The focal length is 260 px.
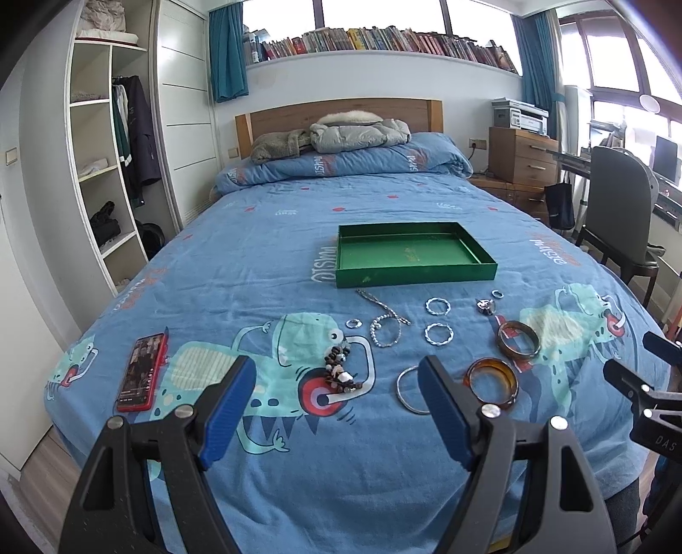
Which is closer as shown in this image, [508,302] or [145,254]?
[508,302]

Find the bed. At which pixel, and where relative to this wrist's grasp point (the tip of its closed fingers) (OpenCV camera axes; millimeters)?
(264, 239), offset (-195, -164, 548)

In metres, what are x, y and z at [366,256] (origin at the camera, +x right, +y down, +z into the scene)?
(0.060, -0.063, 0.536)

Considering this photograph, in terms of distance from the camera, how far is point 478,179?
62.27 inches

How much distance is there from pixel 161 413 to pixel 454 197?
44.45 inches

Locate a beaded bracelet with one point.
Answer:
(340, 369)

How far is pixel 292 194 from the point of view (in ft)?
3.583

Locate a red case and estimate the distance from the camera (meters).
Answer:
[143, 372], 0.319 meters

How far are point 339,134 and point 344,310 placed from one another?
1.283 meters

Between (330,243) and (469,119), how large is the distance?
1932mm

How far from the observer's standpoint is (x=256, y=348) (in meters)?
0.357

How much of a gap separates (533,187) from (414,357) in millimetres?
2012

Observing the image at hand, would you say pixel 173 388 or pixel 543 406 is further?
pixel 173 388

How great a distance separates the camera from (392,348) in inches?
13.28

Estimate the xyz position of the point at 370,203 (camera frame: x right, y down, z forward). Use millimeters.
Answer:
(113, -292, 875)

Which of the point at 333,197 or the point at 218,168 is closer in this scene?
the point at 333,197

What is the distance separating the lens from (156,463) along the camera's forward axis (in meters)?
0.198

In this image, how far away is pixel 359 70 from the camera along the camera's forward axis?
56.97 inches

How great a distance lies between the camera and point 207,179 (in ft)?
5.487

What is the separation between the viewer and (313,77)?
58.29 inches

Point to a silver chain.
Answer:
(386, 318)
